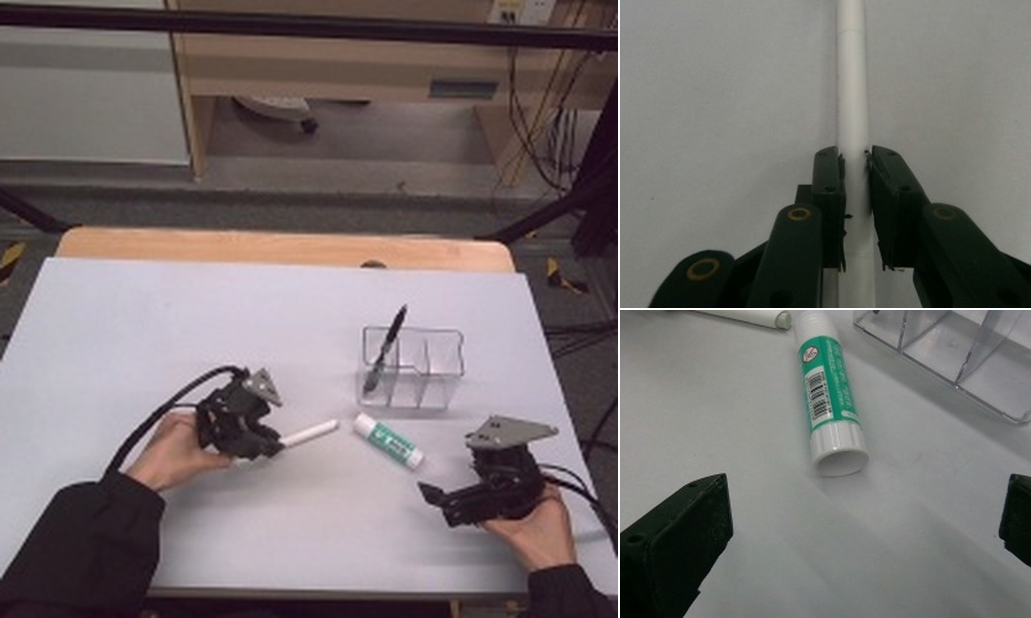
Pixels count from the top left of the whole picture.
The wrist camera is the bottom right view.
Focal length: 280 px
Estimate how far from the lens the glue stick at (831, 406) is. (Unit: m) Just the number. 0.126
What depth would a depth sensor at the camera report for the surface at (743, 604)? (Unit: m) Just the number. 0.113
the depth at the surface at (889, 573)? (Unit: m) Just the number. 0.114
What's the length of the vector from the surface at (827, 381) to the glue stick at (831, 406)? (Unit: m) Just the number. 0.016
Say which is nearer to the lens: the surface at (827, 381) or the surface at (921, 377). surface at (827, 381)
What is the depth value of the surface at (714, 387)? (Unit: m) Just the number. 0.171
